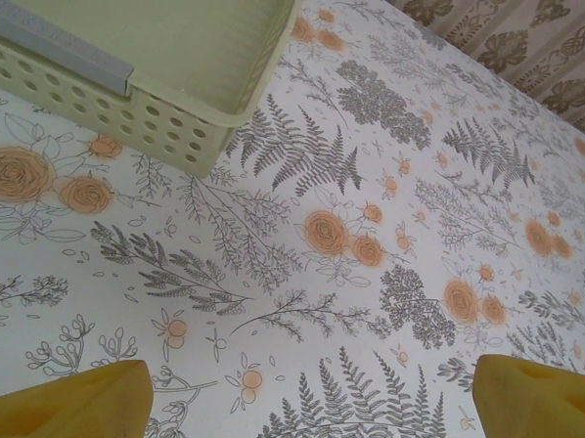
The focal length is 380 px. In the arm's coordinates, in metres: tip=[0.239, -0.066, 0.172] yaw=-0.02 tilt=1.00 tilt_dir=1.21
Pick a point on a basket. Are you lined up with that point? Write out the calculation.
Basket: at (189, 61)
Where the gripper would land if lowered vertically: (188, 404)
Offset right in the image ≈ -0.033 m
Offset up in the image ≈ 0.267 m
Image right, in the arm's axes = (cos(yaw), sin(yaw)) = (cos(-0.02), sin(-0.02)) = (1.000, -0.020)
Image up, in the arm's axes = (-sin(yaw), cos(yaw)) = (0.020, 1.000)
Move = offset right × image right + offset up × image up = -0.033 × (1.000, -0.020) + 0.267 × (0.020, 1.000) = (-0.028, 0.268) m
Target = tip + move = (0.239, -0.066) + (-0.028, 0.268) = (0.211, 0.202) m
Length of the move = √((-0.028)² + 0.268²) = 0.269 m
Lined up (within 0.02 m)? 0.269 ≥ 0.02, so no
